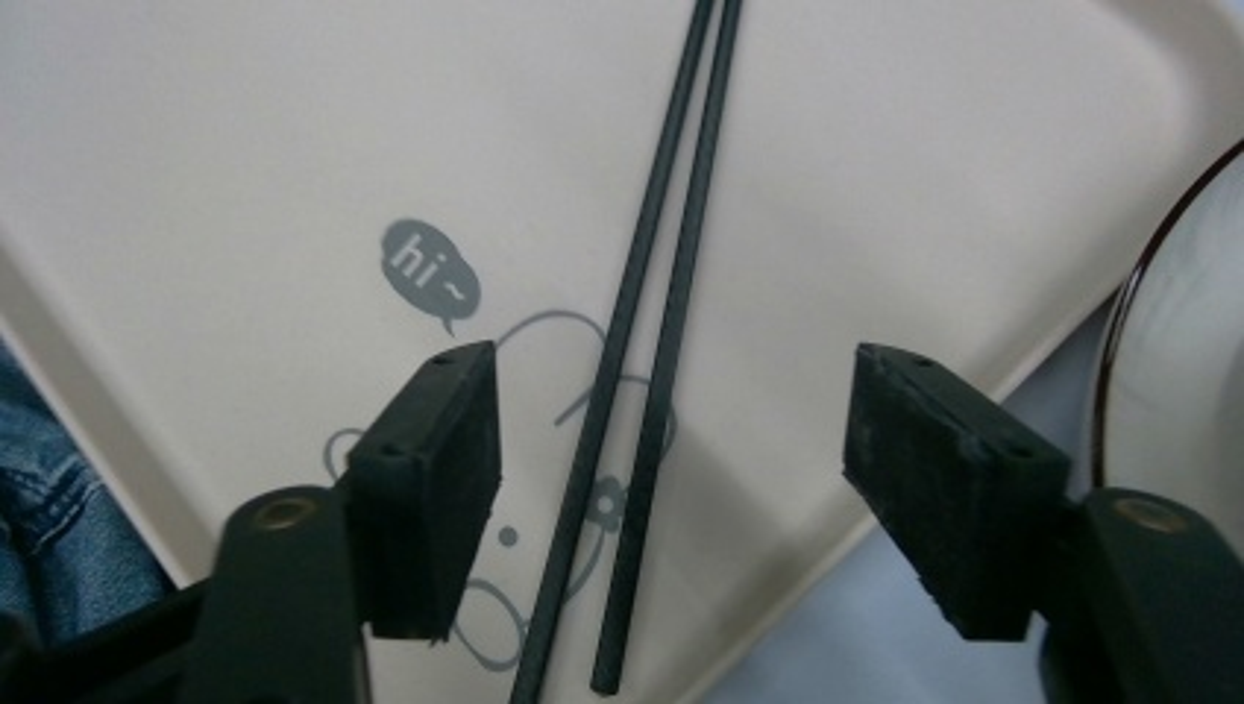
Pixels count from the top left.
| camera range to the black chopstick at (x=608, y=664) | 5.5 inches |
